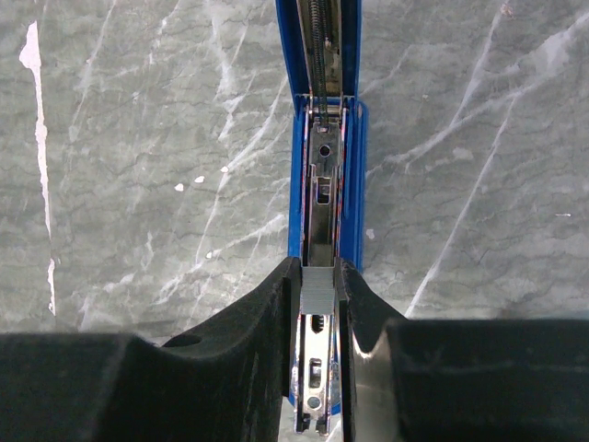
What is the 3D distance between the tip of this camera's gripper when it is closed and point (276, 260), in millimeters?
49

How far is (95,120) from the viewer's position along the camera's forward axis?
0.20 metres

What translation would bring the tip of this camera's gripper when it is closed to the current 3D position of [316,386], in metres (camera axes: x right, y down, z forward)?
(0.000, 0.051, 0.018)

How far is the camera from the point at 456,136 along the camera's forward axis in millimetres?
170

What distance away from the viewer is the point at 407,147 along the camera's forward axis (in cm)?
17.5

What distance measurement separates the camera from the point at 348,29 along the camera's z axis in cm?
13.9

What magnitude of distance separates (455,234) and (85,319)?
0.19 metres

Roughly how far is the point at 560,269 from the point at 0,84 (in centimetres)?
27.8

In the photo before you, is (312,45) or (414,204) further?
(414,204)

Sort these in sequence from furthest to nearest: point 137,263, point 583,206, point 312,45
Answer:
point 137,263 > point 583,206 > point 312,45

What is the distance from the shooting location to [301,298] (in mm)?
160

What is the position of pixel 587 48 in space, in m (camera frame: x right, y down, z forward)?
(0.122, -0.072, 0.154)

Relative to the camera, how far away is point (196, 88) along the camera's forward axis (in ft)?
0.61

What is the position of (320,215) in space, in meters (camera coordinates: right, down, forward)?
(0.011, -0.002, 0.159)

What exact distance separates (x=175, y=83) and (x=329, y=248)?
10.5 cm

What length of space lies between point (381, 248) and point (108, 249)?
13.6 centimetres

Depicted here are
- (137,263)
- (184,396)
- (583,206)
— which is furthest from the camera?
(137,263)

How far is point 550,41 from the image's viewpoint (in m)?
0.16

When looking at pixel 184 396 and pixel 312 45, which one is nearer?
pixel 184 396

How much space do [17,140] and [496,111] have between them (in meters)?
0.23

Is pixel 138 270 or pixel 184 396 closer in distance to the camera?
pixel 184 396

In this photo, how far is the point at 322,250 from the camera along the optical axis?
158mm

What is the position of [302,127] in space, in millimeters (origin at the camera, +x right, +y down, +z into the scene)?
(3, -37, 158)

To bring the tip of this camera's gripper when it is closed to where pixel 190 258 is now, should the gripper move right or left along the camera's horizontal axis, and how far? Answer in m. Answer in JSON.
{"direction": "left", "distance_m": 0.060}

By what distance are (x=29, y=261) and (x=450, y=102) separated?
22.2 centimetres

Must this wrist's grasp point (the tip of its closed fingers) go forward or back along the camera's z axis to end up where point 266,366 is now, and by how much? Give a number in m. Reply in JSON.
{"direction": "back", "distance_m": 0.070}

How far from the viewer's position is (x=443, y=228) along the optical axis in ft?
0.58
